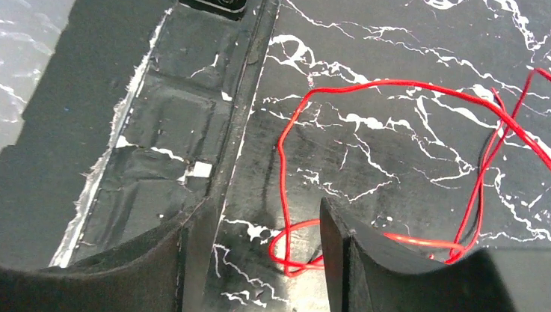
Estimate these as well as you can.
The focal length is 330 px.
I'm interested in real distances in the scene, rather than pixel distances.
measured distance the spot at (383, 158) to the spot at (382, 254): 7 inches.
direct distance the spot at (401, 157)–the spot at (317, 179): 3 inches.
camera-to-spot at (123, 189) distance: 8 inches.
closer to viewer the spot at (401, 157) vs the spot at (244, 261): The spot at (244, 261).
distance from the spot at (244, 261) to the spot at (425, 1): 10 inches.
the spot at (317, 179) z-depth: 9 inches.
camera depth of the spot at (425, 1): 11 inches.
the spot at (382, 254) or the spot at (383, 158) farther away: The spot at (383, 158).
